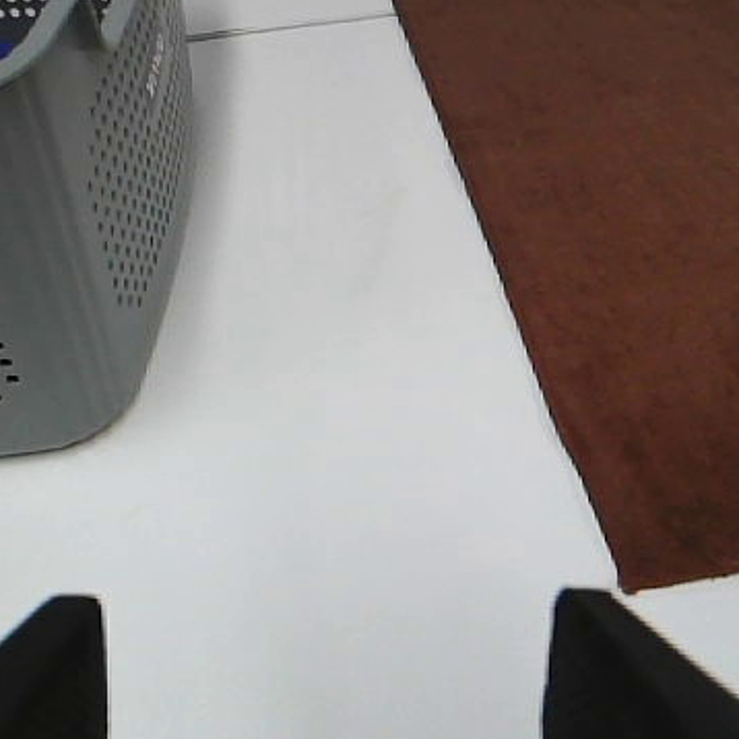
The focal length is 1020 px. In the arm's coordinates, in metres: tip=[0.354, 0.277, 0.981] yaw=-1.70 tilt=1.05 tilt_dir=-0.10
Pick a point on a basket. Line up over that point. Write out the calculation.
Basket: pixel (7, 201)
Spot straight below the gripper: below the image
Gap right in the image ≈ -0.112 m
Gap up in the image ≈ 0.226 m
Image right, in the arm's axes = (cos(yaw), sin(yaw)) = (cos(-1.70), sin(-1.70)) = (-0.129, -0.992)
Image up, in the arm's axes = (-sin(yaw), cos(yaw)) = (0.992, -0.129)
Move = gap right × image right + gap up × image up = -0.112 × (-0.129, -0.992) + 0.226 × (0.992, -0.129) = (0.239, 0.082) m
Target = tip + move = (0.354, 0.277) + (0.239, 0.082) = (0.593, 0.359) m
Length of the move = √(0.239² + 0.082²) = 0.253 m
Lined up before moving (within 0.02 m)? 0.253 ≥ 0.02, so no
